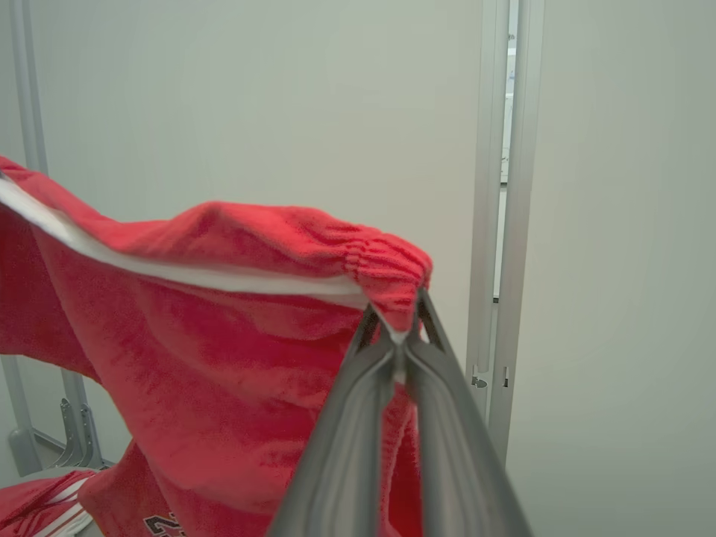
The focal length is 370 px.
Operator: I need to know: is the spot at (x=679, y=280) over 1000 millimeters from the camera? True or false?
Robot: False.
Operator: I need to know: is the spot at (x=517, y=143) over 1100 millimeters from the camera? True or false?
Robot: False.
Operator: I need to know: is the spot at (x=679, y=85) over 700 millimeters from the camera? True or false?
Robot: False.
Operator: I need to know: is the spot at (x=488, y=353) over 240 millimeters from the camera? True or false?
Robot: True.
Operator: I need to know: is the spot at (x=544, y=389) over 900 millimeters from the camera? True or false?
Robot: False.
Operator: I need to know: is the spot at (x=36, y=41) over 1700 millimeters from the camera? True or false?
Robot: False.
